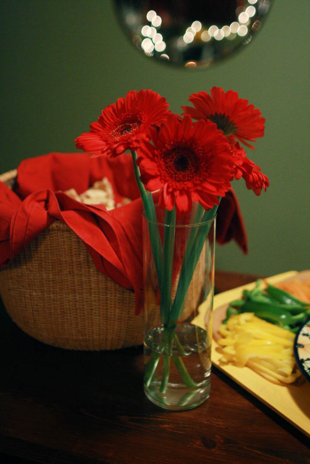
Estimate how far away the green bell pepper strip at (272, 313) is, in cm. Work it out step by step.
Endpoints: (242, 309), (309, 315)
True size ≈ 12.4 cm
Size in pixels = √((309 − 242)² + (315 − 309)²) = 67 px
Focal length ≈ 440 px
Distance = focal length × true size / size in pixels = 440 × 12.4 / 67 = 81.4 cm
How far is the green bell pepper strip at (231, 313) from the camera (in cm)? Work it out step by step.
Endpoints: (235, 307), (223, 323)
True size ≈ 3.7 cm
Size in pixels = √((235 − 223)² + (323 − 307)²) = 20 px
Distance = focal length × true size / size in pixels = 440 × 3.7 / 20 = 81.4 cm
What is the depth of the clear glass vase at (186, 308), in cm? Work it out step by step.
Endpoints: (184, 217), (183, 410)
True size ≈ 27.1 cm
Size in pixels = √((184 − 183)² + (410 − 217)²) = 193 px
Distance = focal length × true size / size in pixels = 440 × 27.1 / 193 = 61.8 cm
